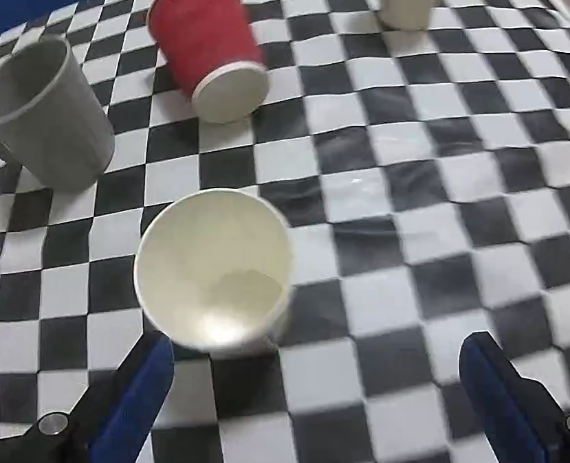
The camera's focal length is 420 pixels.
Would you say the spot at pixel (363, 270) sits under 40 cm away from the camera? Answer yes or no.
yes
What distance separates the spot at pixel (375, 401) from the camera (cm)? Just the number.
23.1
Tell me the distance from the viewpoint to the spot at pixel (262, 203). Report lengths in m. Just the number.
0.192
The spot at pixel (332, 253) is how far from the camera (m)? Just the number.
0.275
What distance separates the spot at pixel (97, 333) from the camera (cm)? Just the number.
26.5
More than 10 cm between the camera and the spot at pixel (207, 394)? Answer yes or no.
yes
